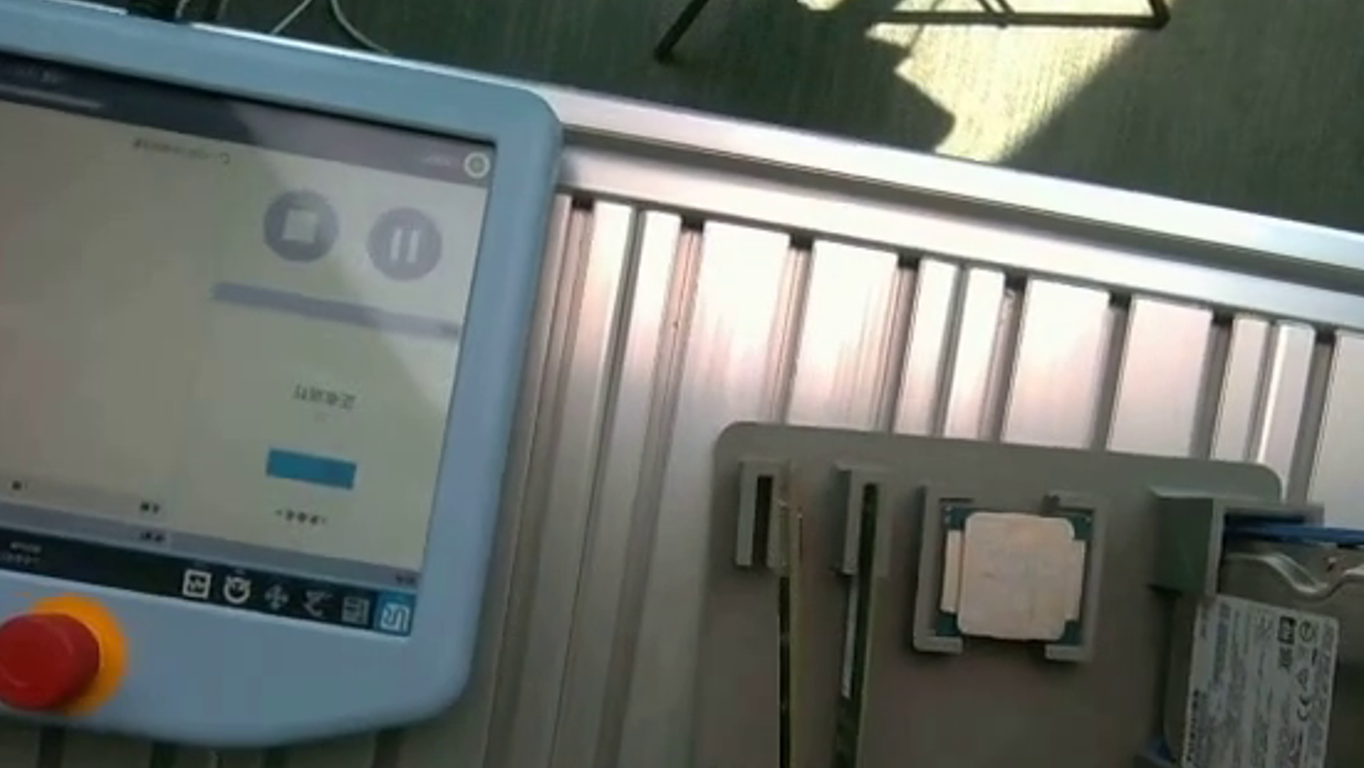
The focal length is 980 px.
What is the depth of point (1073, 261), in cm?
35.5
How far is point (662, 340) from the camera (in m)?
0.354
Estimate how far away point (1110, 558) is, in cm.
35.2
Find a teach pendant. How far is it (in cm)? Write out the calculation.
Location: (194, 367)
Endpoints: (138, 735), (257, 41)
Size in the image = √((257 - 138)² + (735 - 41)²) = 704 px
Actual size ≈ 22.5 cm
Distance = focal length · actual size / size in the image = 980 · 22.5 / 704 = 31.3 cm
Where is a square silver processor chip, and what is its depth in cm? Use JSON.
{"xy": [1018, 578], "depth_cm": 33.7}
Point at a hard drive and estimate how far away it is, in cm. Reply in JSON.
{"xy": [1333, 744], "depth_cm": 25.5}
